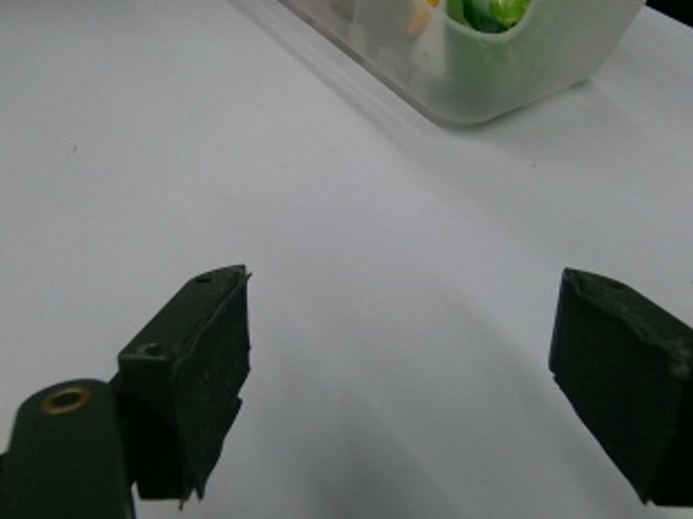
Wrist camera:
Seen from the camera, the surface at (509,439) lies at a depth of 0.14m.
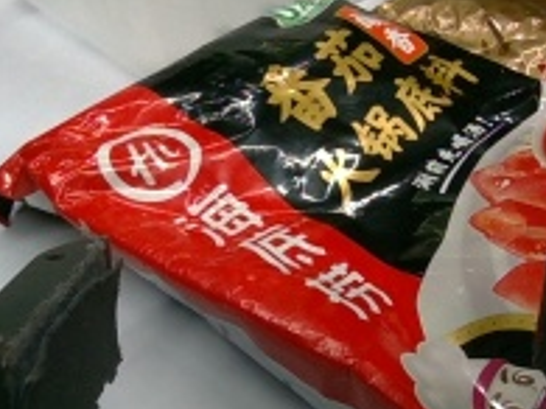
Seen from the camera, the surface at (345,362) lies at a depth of 0.12m.
